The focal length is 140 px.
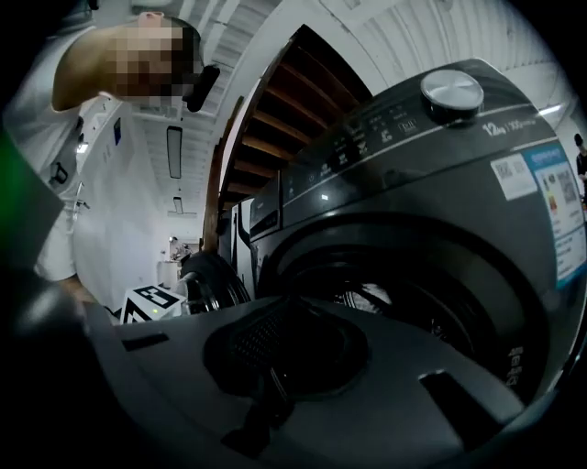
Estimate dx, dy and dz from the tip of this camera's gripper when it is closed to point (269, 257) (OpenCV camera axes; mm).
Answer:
(-42, 4, 181)

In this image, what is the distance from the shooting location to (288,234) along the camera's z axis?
9.16 inches

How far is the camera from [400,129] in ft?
0.32

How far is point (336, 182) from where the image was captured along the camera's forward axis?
0.16m

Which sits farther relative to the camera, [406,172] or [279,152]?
[279,152]

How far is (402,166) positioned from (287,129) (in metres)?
1.56

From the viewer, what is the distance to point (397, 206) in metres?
0.11

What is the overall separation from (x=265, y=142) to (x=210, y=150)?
135.2 centimetres

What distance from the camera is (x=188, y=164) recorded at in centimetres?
219.9

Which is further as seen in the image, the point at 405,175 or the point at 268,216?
the point at 268,216

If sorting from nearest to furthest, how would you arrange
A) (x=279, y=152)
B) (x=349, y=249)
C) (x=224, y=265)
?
1. (x=349, y=249)
2. (x=224, y=265)
3. (x=279, y=152)

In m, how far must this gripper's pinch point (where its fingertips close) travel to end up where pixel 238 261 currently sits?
0.68

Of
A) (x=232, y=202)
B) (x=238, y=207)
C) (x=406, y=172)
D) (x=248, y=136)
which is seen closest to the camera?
(x=406, y=172)

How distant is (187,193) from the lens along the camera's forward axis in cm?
318.6

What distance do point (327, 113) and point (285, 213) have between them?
5.908 feet

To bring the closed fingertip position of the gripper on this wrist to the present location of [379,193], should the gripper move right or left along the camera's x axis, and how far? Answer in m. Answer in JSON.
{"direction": "right", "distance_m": 0.092}

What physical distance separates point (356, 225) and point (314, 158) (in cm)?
12.3

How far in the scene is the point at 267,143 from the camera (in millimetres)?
1356

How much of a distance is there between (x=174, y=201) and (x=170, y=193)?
0.52m

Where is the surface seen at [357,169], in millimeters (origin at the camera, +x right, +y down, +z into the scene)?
(72, -68, 138)

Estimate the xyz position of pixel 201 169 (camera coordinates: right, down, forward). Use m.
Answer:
(-1.898, -1.274, 2.449)

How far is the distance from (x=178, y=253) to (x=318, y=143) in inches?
193.64

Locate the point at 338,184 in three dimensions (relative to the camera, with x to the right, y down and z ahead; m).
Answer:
(0.056, -0.056, 0.158)

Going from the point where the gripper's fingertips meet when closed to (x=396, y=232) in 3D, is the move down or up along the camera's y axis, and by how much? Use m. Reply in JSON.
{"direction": "up", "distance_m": 0.052}

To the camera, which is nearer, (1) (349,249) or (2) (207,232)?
(1) (349,249)

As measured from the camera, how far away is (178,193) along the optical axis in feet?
10.05

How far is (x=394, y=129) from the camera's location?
0.337ft
